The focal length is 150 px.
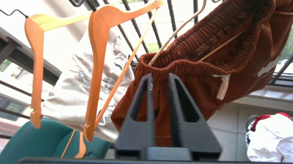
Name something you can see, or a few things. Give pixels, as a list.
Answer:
- pale garment [75,90]
- teal seat [34,141]

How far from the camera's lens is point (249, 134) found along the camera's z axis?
96.1 centimetres
